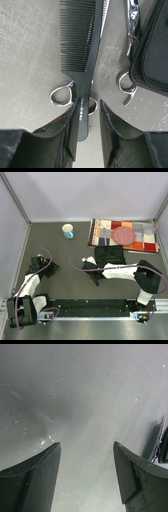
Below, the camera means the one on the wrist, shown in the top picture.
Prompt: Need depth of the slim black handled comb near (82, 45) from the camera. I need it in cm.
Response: 13.4 cm

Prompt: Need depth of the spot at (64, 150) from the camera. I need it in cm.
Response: 6.4 cm

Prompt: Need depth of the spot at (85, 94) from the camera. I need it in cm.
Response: 15.1 cm

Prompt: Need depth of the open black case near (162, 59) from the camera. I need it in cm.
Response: 12.7 cm

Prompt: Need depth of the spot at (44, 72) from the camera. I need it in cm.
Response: 14.6 cm

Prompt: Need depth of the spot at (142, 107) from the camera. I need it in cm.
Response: 17.1 cm

